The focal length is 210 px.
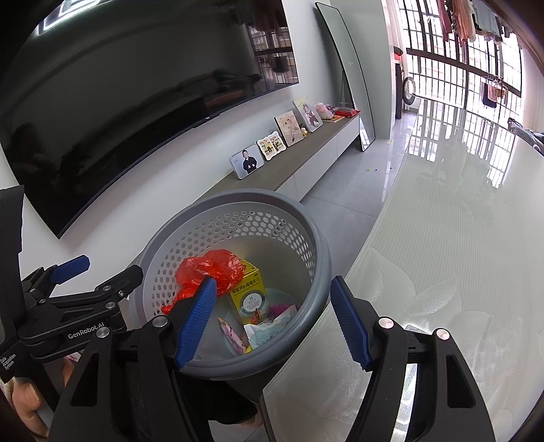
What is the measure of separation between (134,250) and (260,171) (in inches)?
27.68

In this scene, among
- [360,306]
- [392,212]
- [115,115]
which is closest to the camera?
[360,306]

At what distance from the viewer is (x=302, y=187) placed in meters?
1.091

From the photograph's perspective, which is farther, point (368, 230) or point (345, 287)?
point (368, 230)

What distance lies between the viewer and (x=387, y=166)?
60.66 inches

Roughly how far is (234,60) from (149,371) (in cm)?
104.2

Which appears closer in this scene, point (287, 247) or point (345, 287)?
point (345, 287)

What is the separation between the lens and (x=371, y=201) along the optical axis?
1.285 meters

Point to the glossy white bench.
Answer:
(458, 255)

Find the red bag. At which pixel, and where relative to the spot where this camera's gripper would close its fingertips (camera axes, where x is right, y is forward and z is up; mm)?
[211,268], offset (-94, 178, -21)

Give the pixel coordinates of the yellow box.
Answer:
[250, 295]

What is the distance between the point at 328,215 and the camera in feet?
4.149

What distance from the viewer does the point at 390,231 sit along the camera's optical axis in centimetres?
18.8

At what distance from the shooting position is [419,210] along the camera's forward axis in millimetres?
196

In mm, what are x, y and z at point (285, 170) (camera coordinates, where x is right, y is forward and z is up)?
(67, 978, 293)

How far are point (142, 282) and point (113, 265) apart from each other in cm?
64.9

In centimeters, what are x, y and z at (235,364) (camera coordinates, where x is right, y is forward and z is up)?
(-3.2, 15.3, -11.7)

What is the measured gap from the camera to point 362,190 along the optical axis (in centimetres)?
137.3

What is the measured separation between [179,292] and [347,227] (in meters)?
1.056

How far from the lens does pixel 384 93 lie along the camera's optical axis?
1538mm
